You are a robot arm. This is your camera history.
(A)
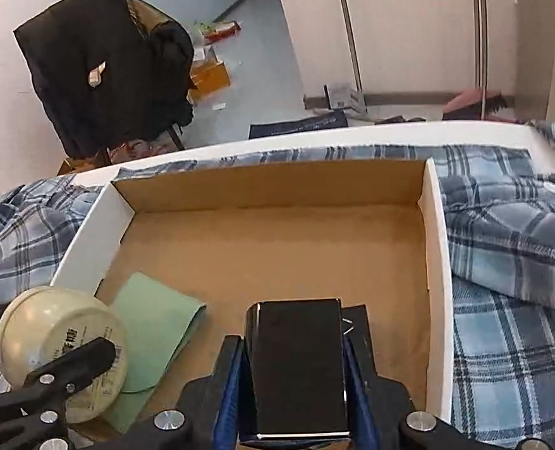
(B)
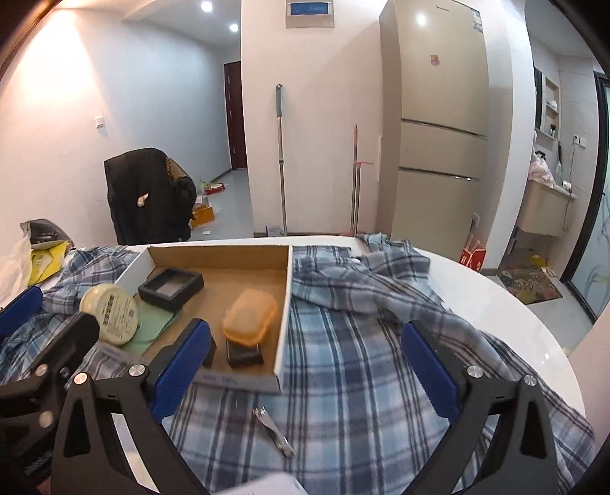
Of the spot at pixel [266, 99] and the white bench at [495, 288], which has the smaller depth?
white bench at [495, 288]

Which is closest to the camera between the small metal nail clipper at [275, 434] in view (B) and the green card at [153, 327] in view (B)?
small metal nail clipper

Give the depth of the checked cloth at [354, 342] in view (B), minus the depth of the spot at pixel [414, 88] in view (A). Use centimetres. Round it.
-128

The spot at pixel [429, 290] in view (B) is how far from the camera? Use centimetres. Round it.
24

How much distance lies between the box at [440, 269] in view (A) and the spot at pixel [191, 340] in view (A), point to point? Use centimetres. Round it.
15

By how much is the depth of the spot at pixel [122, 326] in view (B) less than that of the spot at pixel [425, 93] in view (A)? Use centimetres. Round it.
131

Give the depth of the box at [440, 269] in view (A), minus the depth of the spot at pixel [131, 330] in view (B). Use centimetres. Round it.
-3

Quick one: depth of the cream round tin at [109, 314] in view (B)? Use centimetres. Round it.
18

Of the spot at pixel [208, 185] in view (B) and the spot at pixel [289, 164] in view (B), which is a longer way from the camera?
spot at pixel [208, 185] in view (B)

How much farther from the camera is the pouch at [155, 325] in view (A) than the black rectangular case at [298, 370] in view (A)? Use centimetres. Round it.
13

